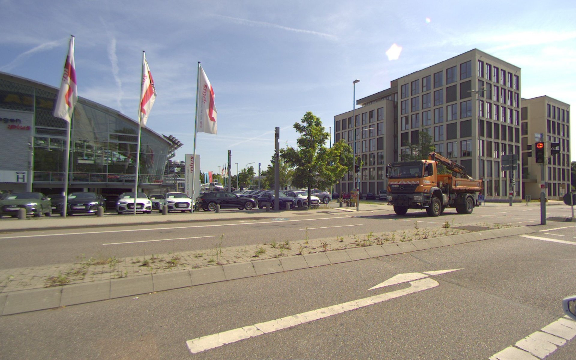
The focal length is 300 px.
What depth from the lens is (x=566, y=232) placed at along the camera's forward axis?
9111 mm

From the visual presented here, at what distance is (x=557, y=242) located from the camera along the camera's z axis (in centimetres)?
757

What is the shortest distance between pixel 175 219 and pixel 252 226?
4.44 meters

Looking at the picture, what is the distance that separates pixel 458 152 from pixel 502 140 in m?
11.1

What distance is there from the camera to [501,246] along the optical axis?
7061 millimetres

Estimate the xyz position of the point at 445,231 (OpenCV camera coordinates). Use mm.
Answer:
(4140, 1266, 7876)

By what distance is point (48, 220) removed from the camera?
12238mm

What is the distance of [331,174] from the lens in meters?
23.5

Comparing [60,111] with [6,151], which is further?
[6,151]

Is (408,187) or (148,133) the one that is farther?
(148,133)

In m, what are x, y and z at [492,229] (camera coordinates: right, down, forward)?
(5.96, 1.35, 8.70)

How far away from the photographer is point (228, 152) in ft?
104

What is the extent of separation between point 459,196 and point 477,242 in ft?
42.6

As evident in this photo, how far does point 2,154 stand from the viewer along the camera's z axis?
26914 millimetres

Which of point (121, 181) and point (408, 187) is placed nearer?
point (408, 187)

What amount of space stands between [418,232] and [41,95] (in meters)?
38.3

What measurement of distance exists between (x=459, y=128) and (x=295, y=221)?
178 feet

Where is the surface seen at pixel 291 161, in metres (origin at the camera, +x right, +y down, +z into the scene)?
(0.07, -1.54, 22.57)

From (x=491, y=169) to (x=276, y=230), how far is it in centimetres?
6076

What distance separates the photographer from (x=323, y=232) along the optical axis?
919cm

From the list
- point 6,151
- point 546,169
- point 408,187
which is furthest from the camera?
point 546,169

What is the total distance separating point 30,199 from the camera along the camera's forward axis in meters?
15.6

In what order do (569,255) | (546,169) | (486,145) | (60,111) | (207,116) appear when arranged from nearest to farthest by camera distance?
(569,255) < (60,111) < (207,116) < (486,145) < (546,169)
